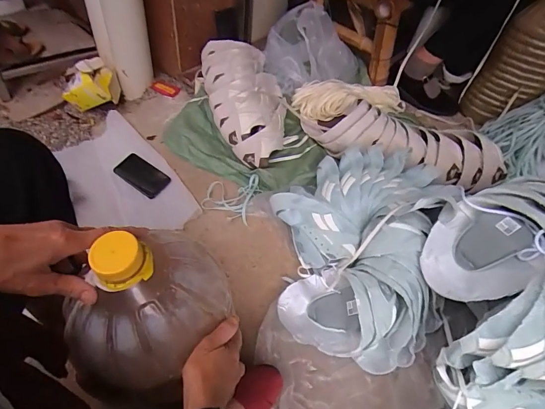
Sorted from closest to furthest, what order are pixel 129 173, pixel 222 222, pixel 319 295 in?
pixel 319 295
pixel 222 222
pixel 129 173

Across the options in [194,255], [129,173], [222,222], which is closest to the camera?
[194,255]

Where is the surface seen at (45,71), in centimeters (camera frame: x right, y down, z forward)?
(-69.0, -40.4, 108.9)

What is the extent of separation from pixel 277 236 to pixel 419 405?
0.407 metres

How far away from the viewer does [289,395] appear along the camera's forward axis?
2.022 feet

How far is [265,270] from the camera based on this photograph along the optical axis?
0.771 metres

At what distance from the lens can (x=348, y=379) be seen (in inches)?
25.73

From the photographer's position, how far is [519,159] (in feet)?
2.971

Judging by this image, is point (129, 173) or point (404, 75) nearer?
point (129, 173)

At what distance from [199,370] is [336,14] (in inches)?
38.59

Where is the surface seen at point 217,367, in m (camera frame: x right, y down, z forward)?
(-0.061, 0.180, 0.397)

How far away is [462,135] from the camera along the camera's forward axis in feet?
2.795

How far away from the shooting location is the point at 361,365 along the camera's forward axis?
0.654m

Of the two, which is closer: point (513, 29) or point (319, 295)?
point (319, 295)

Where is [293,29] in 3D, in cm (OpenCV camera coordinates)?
(6.1, -50.9, 104.1)

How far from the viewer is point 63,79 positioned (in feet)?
3.561

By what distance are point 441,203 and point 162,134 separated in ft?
2.419

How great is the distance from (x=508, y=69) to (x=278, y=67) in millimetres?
626

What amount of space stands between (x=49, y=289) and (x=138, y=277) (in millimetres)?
84

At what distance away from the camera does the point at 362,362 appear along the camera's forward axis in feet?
2.148

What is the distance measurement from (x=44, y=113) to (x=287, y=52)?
0.740 metres

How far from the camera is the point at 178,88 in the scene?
3.551 feet

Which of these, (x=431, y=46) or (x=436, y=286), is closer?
(x=436, y=286)
